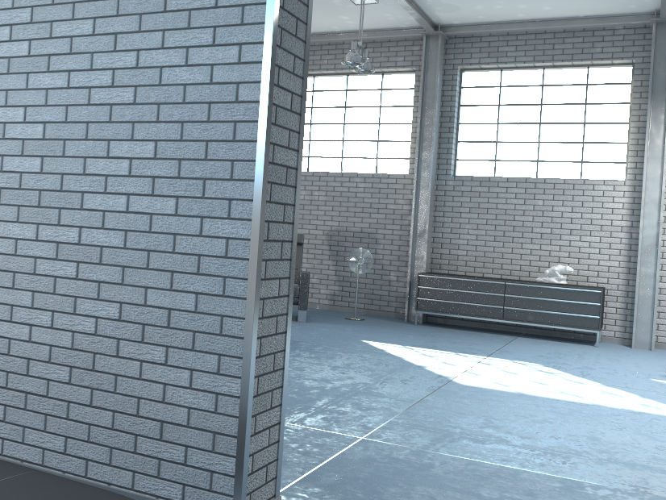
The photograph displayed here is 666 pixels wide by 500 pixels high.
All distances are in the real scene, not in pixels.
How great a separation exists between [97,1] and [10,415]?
1.79 m

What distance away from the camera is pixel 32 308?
301 cm

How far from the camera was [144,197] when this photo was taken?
9.13 ft

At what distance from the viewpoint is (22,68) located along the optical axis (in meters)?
3.05

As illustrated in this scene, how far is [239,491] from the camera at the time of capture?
8.53 feet

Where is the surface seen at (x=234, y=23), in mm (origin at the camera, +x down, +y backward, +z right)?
(-840, -2626, -367)

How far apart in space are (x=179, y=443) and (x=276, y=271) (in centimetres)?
74

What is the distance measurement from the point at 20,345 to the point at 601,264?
755 cm

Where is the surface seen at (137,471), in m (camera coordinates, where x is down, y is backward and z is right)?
(0.86, -2.79, -0.76)

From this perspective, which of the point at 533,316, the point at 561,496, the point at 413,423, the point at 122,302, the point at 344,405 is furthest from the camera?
the point at 533,316

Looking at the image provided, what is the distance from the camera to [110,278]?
2849mm

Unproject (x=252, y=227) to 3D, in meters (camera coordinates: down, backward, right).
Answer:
(-0.08, -2.58, -0.29)

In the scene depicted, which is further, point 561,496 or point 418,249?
point 418,249

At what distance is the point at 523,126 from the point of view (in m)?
9.54

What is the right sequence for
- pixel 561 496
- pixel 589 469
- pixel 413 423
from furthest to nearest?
pixel 413 423
pixel 589 469
pixel 561 496

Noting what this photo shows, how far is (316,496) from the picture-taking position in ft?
10.1

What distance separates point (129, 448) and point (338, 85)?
8502 millimetres

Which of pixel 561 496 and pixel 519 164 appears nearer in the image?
pixel 561 496

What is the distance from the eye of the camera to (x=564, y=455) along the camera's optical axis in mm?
3980

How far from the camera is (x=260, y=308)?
2.63m

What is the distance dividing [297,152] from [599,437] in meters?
2.82

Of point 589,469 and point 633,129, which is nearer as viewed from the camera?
point 589,469

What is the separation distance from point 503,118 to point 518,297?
2490 millimetres
